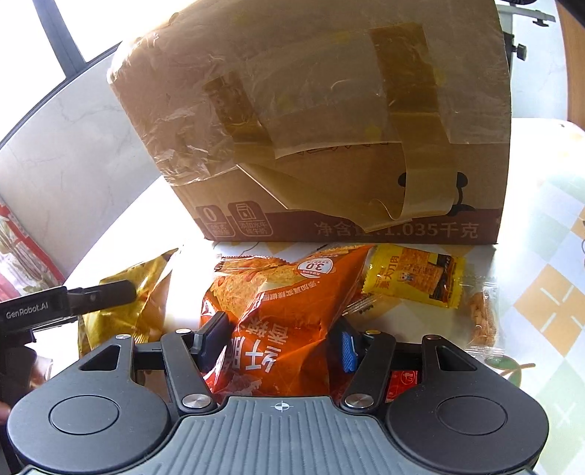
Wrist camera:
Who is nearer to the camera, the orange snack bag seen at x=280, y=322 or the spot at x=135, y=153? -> The orange snack bag seen at x=280, y=322
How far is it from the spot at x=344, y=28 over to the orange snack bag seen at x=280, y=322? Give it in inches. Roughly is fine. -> 6 in
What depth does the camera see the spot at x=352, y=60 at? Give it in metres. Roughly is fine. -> 0.12 m
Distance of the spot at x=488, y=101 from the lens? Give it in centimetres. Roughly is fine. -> 11 cm
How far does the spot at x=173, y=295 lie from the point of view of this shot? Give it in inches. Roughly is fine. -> 10 in
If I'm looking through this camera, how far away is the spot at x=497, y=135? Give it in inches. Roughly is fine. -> 5 in
